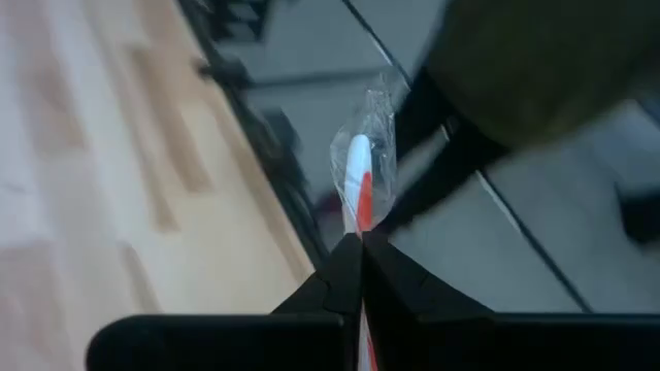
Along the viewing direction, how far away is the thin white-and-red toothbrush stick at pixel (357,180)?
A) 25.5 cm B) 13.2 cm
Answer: B
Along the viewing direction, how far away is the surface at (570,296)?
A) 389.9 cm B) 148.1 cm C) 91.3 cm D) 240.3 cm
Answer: B
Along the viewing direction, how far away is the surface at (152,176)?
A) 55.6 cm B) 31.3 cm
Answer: B
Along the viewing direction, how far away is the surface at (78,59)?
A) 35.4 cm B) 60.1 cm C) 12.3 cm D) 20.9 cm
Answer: A
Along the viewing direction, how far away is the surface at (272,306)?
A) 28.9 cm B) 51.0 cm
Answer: A
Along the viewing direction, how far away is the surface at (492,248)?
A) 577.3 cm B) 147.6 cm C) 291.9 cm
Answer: B
